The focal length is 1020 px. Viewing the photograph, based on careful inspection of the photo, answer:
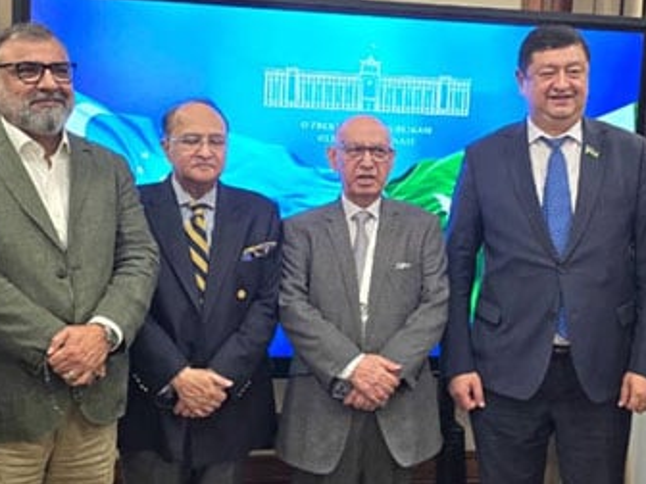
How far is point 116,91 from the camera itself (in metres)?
3.01

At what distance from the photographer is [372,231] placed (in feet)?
8.72

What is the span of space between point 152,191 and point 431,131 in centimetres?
102

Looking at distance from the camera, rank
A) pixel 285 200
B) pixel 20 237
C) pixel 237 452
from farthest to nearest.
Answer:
pixel 285 200, pixel 237 452, pixel 20 237

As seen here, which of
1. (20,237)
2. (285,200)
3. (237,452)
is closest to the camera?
(20,237)

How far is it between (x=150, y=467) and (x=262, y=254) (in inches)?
24.4

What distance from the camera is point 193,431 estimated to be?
101 inches

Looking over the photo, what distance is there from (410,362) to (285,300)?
0.35m

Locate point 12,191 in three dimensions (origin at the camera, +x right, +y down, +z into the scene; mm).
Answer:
(-686, -112, 2240)

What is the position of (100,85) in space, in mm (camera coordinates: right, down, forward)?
(-655, -461, 2997)

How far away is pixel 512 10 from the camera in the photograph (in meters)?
3.20

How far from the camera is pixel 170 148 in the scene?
2.56m

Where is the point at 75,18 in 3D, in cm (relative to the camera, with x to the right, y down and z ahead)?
(-70, -64, 290)

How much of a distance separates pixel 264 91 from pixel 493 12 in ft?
2.44

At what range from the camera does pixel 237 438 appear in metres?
2.62

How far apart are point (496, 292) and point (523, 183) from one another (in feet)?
0.94

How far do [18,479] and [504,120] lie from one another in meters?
1.87

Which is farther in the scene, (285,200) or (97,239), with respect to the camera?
(285,200)

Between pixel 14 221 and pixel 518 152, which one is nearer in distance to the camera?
pixel 14 221

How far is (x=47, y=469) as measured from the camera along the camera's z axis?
234 centimetres

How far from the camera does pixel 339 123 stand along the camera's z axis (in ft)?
10.4

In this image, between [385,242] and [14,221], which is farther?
[385,242]

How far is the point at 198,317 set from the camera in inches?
101
